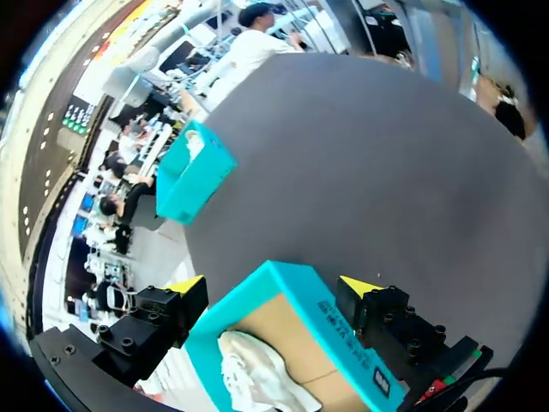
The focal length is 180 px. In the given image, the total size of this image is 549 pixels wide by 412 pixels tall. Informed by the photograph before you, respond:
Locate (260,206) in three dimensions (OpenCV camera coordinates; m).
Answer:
(-0.032, -0.010, 0.466)

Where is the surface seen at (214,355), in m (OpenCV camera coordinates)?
(-0.133, 0.334, 0.302)

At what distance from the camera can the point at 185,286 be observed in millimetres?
89

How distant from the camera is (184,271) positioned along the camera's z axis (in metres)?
1.920

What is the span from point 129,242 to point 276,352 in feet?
17.860

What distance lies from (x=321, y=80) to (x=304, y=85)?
0.066 m

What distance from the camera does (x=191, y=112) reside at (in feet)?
7.649

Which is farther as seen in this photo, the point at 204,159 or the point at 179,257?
the point at 179,257

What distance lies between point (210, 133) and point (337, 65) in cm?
59.4

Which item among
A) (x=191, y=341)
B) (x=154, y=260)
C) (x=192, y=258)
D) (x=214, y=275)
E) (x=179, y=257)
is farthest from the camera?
(x=154, y=260)

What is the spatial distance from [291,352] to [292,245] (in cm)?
23.4

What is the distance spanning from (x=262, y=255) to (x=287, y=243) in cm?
7.2

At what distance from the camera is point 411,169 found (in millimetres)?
275

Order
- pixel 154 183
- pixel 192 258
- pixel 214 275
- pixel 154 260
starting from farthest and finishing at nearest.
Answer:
1. pixel 154 260
2. pixel 154 183
3. pixel 192 258
4. pixel 214 275

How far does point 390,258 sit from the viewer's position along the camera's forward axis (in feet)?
0.846

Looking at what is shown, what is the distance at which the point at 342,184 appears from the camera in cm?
35.5

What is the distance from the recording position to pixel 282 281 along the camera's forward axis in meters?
0.212

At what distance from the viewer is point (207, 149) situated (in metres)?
0.497

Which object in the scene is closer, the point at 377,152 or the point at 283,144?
the point at 377,152

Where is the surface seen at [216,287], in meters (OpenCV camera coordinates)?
(-0.158, 0.218, 0.462)

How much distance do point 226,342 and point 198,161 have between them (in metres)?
0.492

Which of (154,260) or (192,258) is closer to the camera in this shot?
(192,258)

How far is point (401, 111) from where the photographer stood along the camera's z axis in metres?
0.312
